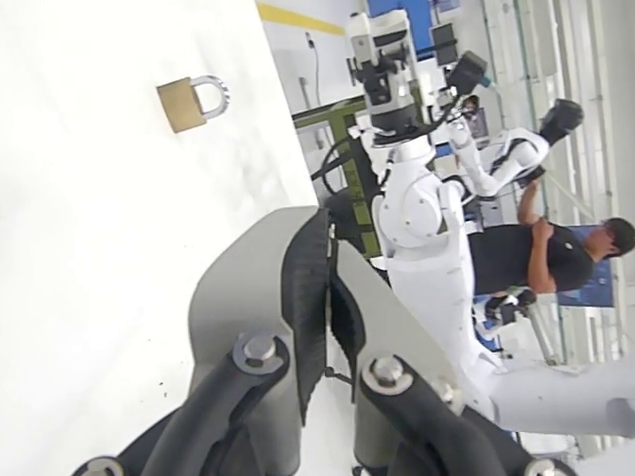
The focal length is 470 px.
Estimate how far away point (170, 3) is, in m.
0.47
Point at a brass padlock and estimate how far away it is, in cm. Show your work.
Position in the image: (182, 106)
Edges: (188, 78), (203, 125)
Span in pixels = sqrt((203 - 188)^2 + (125 - 78)^2) = 49 px
Physical span ≈ 4.3 cm
Depth = focal length * physical span / span in pixels = 470 * 4.3 / 49 = 41.2 cm
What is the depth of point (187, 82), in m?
0.42
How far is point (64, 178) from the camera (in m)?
0.30
